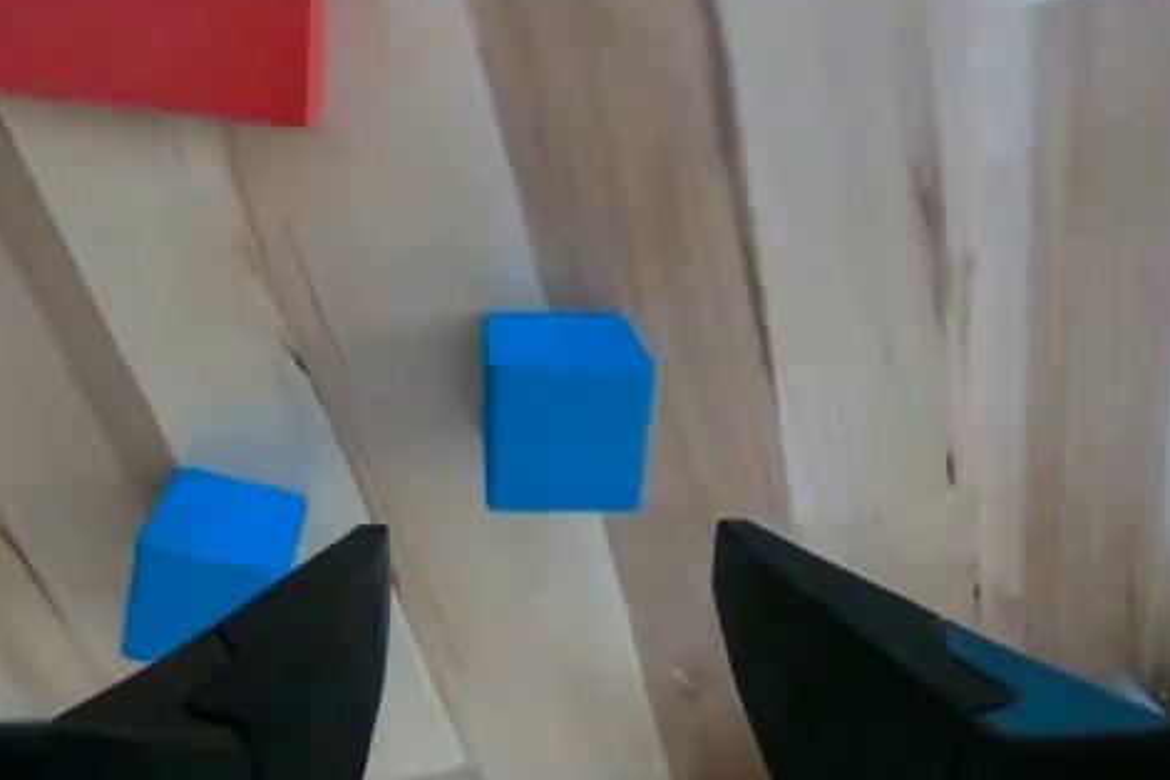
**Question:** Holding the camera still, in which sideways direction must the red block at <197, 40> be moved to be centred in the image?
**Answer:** right

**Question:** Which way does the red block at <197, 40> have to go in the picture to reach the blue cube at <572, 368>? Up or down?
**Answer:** down

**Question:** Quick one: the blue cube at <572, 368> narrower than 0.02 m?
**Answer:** no

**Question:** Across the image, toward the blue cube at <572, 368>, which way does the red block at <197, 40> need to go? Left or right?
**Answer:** right

